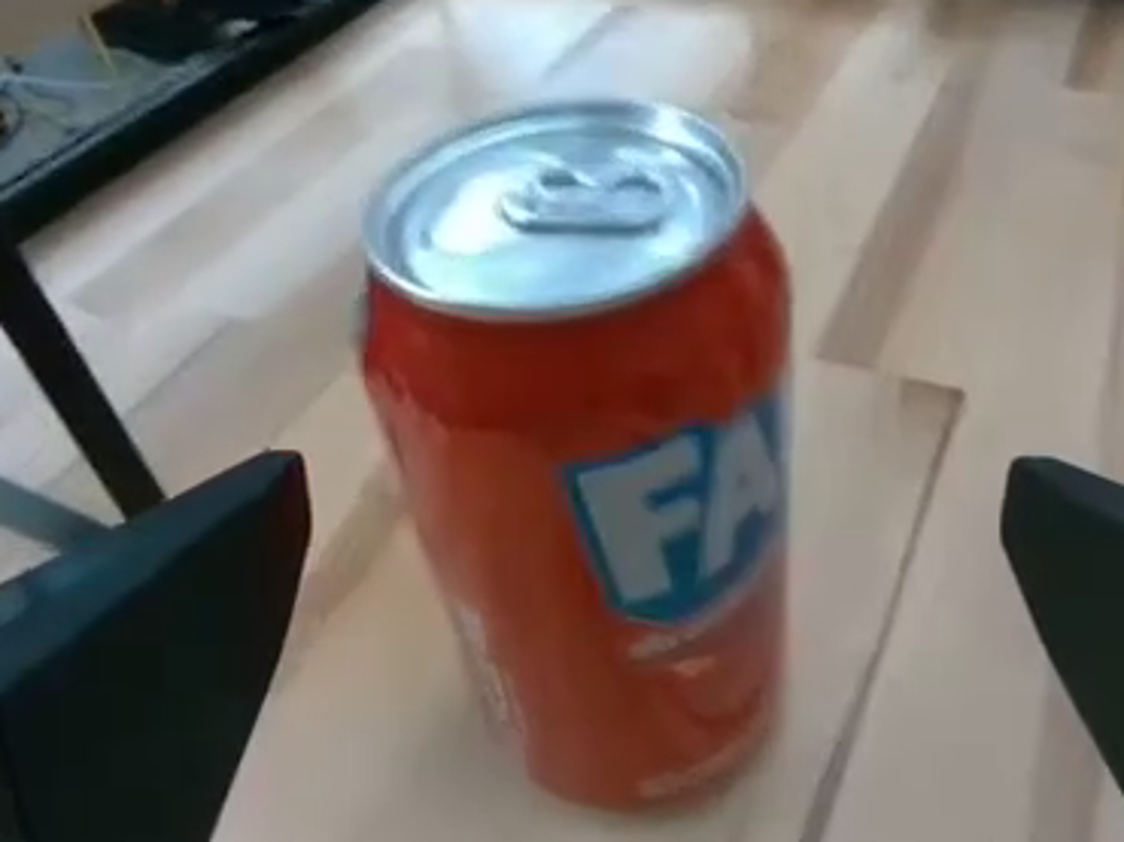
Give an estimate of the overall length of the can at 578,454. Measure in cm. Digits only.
12.5
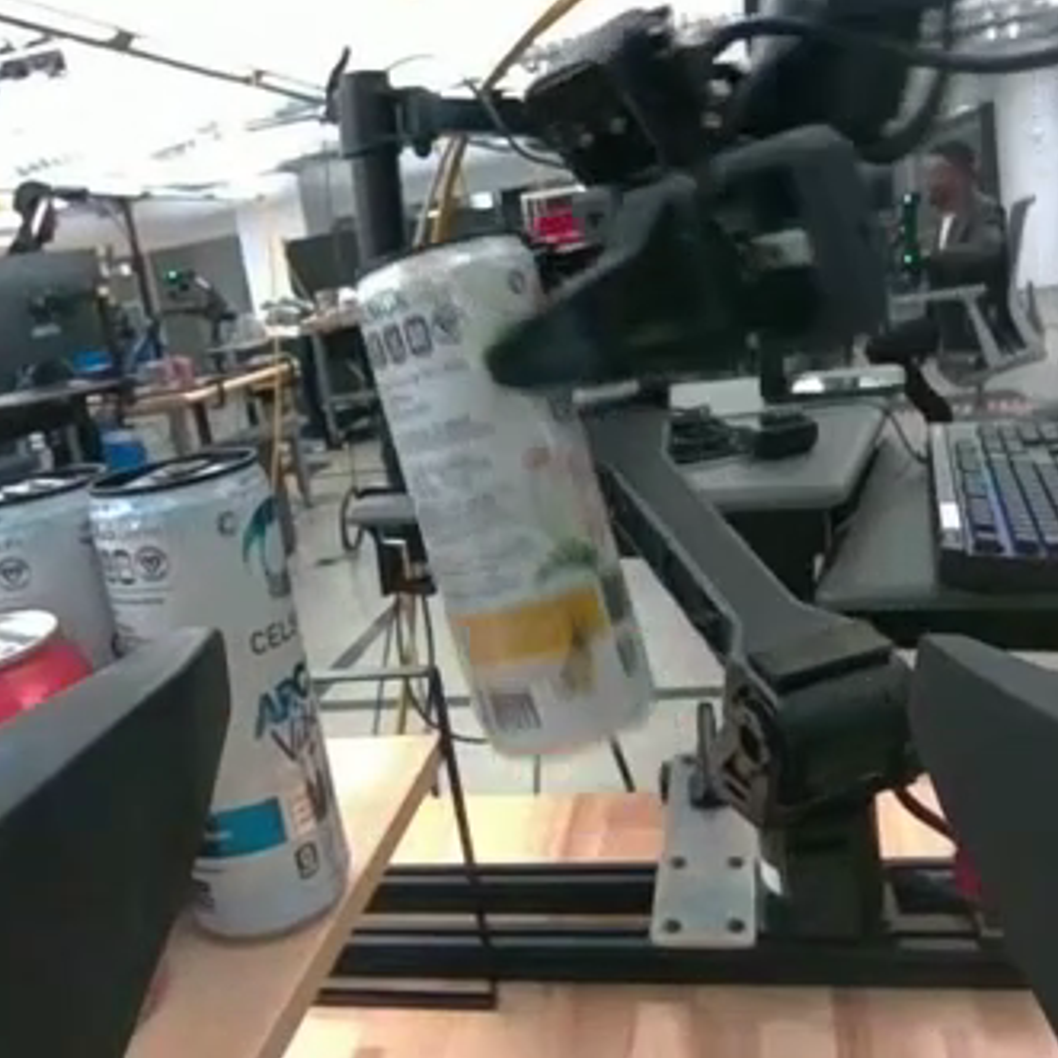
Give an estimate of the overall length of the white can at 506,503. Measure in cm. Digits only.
15.4
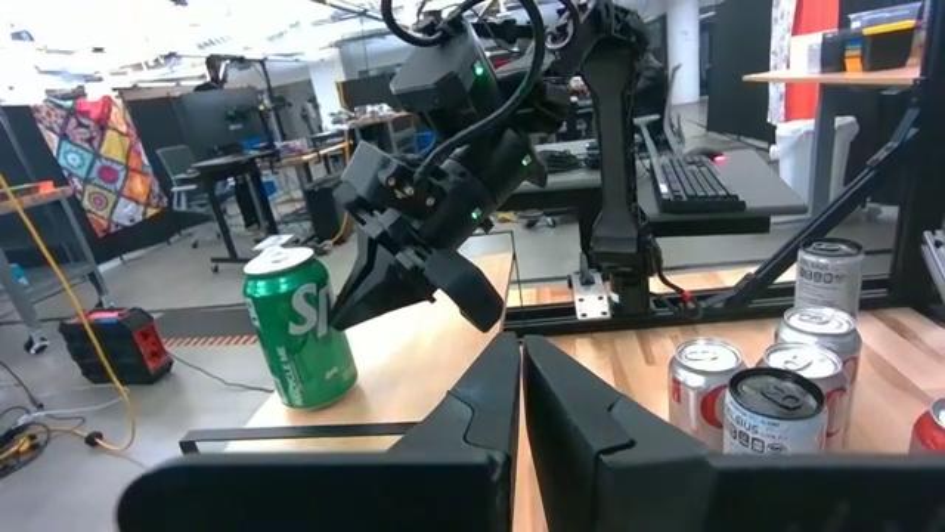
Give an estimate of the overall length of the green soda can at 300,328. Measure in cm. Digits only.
12.9
